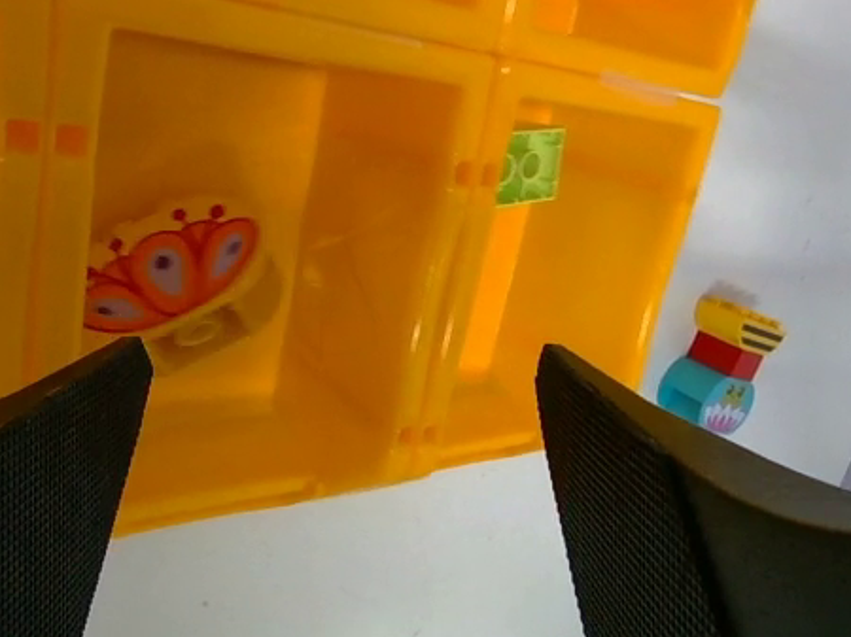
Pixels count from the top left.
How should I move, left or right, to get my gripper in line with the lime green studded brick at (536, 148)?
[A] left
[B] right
B
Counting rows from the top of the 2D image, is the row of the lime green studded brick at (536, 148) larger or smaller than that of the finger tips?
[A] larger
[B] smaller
B
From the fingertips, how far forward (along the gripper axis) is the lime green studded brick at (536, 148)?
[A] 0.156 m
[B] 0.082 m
A
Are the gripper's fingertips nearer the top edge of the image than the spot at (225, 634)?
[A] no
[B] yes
B
